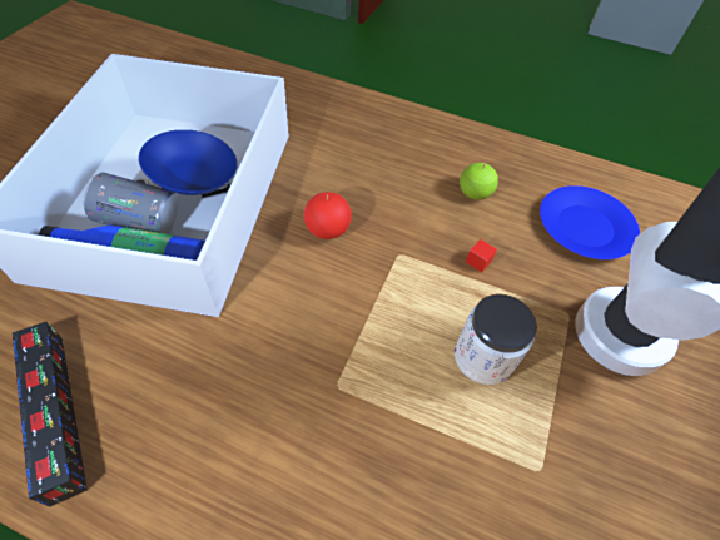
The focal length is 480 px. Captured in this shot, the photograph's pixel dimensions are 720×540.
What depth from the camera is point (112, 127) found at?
85.5 cm

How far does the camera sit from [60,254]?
2.003ft

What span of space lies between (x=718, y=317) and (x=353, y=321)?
42.9 cm

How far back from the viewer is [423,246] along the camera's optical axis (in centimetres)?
77.0

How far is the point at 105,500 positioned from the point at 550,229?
71.5 centimetres

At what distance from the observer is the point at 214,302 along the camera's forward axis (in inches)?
25.62

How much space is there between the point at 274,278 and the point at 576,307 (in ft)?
1.472

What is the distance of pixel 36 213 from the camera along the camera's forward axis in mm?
707

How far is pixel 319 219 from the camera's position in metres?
0.719

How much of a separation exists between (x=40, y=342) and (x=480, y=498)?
1.823 ft

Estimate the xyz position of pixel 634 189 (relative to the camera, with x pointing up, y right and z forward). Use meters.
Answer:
(0.144, 0.494, 0.873)

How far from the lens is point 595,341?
0.647 meters

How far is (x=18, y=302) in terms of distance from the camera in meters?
0.674

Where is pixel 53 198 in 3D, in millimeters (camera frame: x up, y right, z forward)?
(108, -464, 736)

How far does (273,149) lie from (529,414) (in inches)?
22.41

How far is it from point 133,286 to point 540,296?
577mm

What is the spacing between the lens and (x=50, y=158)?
71.8cm

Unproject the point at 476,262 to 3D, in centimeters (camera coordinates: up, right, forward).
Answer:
(1.1, 17.8, 73.8)
